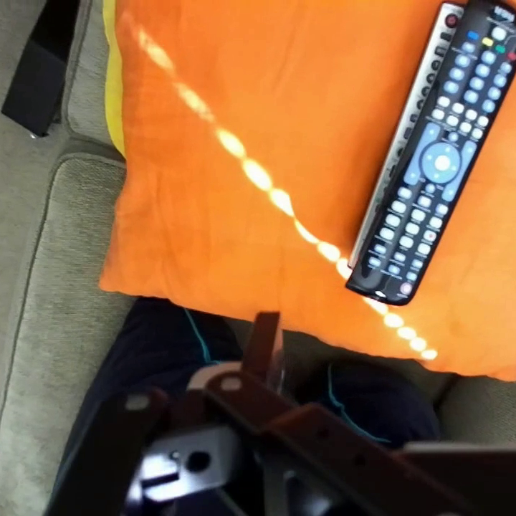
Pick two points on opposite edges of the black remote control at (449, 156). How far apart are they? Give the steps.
Actual size: about 4.6 cm
Edge pixels: (408, 138), (472, 166)
Size in the image = sqrt((472 - 408)^2 + (166 - 138)^2) = 70 px
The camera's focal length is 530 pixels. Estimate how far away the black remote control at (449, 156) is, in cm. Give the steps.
Depth = focal length * actual size / size in the image = 530 * 4.6 / 70 = 34.8 cm
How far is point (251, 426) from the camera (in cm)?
9.9
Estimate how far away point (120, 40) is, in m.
0.375
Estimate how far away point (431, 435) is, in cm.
56.4
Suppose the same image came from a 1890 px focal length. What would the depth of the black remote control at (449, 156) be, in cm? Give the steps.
Depth = focal length * actual size / size in the image = 1890 * 4.6 / 70 = 124.2 cm
